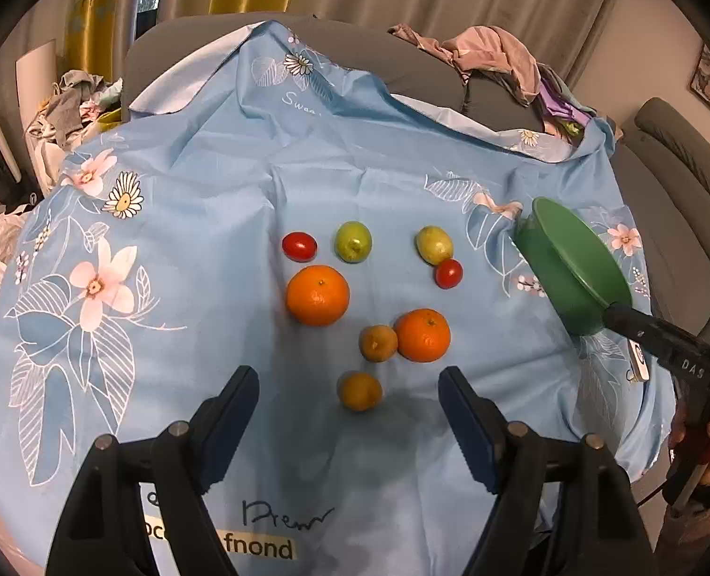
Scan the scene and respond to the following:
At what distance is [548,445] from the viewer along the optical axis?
61 millimetres

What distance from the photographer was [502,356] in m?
0.24

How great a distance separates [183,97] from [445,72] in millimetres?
567

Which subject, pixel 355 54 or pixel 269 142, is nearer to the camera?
pixel 269 142

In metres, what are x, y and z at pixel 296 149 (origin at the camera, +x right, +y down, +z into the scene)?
(-0.072, -0.173, 0.325)

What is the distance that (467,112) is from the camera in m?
0.57

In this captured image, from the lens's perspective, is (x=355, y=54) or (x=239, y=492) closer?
(x=239, y=492)

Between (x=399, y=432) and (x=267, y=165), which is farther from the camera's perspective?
(x=267, y=165)

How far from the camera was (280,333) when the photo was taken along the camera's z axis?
19.2 centimetres

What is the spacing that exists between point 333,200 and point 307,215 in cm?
4.1

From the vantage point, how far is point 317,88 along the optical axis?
451 millimetres

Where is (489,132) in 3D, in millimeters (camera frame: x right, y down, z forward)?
(310, -363, 546)

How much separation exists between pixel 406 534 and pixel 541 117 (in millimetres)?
945

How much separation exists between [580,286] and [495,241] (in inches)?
4.71

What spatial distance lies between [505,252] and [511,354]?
0.413ft

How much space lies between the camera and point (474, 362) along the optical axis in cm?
23.0

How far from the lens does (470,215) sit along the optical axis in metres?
0.35

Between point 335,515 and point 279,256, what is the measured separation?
196mm

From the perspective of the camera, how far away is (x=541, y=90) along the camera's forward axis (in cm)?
52.3

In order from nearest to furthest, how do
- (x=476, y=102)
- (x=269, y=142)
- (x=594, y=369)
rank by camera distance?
(x=594, y=369), (x=269, y=142), (x=476, y=102)

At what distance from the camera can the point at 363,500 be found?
0.426 ft

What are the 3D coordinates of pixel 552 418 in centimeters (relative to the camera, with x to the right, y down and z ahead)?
(18.9, 12.2, 20.6)

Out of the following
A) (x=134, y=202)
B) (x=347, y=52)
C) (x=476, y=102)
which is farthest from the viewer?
(x=476, y=102)
